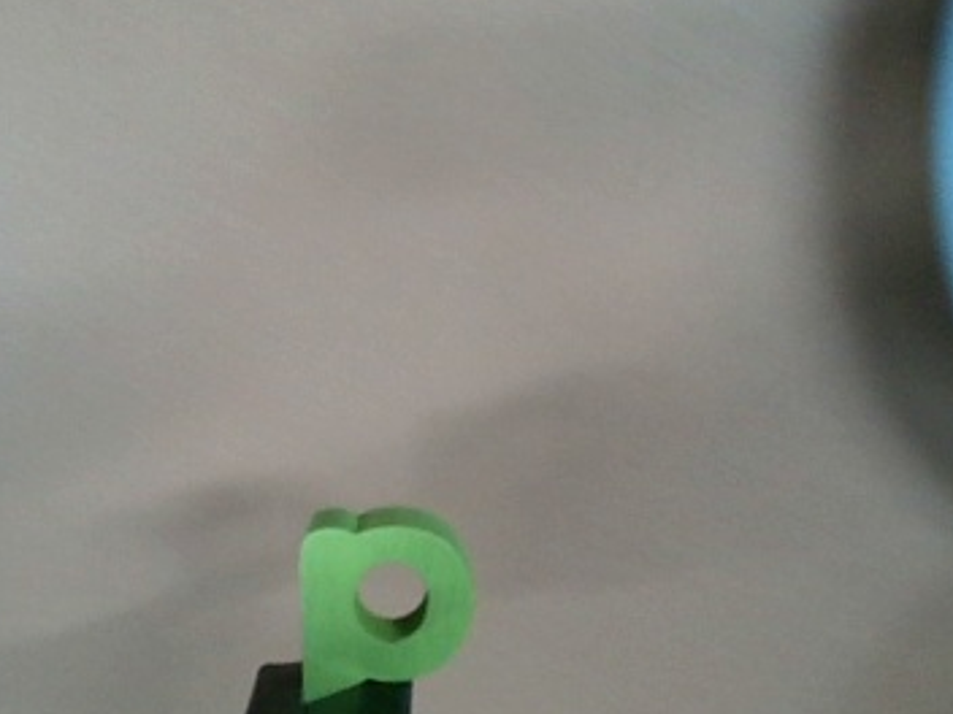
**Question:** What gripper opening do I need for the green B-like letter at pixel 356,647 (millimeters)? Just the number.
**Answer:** 24

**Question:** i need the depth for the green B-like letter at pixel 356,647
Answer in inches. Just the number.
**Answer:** 5.8

